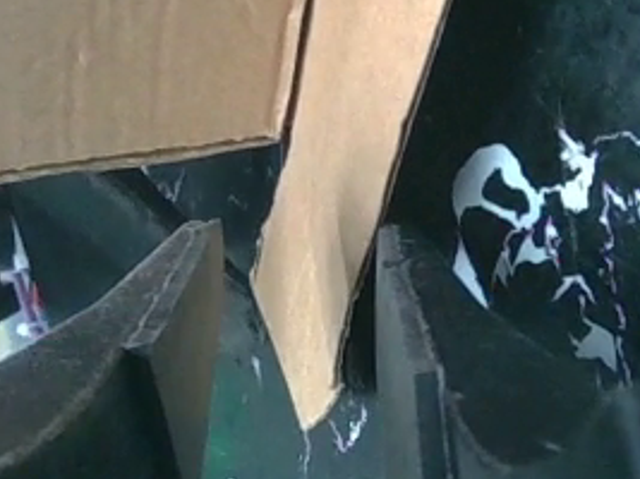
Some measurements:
Operator: In this picture, how far from the camera is the spot at pixel x=482, y=374? Use centimetres. Digits only.
Robot: 8.8
Operator: Distance from camera: which is greater, the spot at pixel x=559, y=149 or the spot at pixel x=310, y=77?
Robot: spot at pixel x=310, y=77
Operator: Quick check: how far is the spot at pixel x=482, y=374 from the spot at pixel x=427, y=231? Use centimetres. Digits only.
Robot: 8.1
Operator: Please tell me the depth of the spot at pixel x=427, y=231 as seen from the camera. Use centimetres. Digits only.
Robot: 16.8
Operator: The spot at pixel x=118, y=446 — depth? Use centimetres. Digits only.
Robot: 9.0
